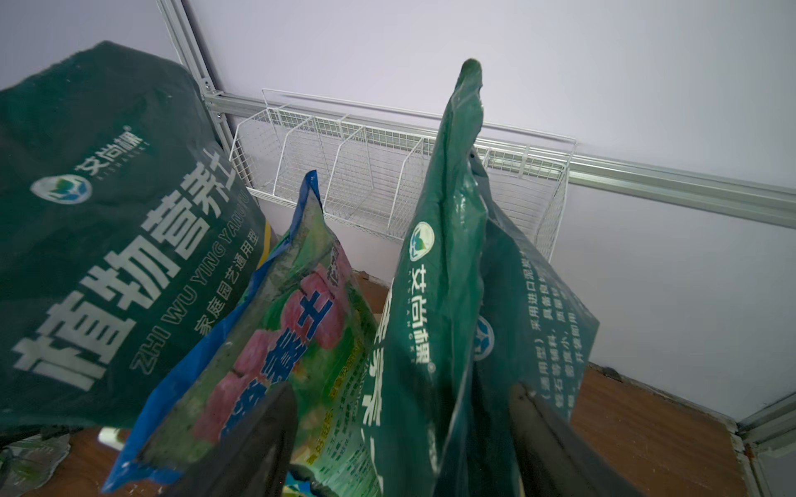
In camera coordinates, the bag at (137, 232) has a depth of 0.159 meters.
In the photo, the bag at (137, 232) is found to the left of the gripper.
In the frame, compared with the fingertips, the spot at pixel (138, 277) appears higher.
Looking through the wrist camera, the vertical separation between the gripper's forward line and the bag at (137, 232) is 0.022 meters up.
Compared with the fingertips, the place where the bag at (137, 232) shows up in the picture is higher.
